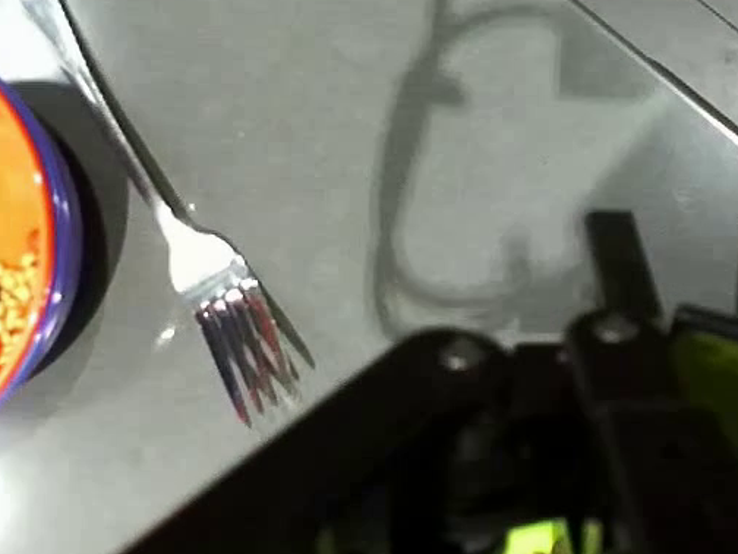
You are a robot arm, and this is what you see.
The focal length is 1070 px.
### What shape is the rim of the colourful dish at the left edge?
Curved, apparently round.

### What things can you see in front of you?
A fork, part of a bowl, a grey surface, shadows and black gripper parts.

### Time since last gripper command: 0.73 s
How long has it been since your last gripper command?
It has been 0.73 s since my last gripper command.

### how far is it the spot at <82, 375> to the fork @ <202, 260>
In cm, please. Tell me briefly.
Around 6.1 cm.

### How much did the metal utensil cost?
Can't tell from the photo.

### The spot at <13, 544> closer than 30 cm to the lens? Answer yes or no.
No.

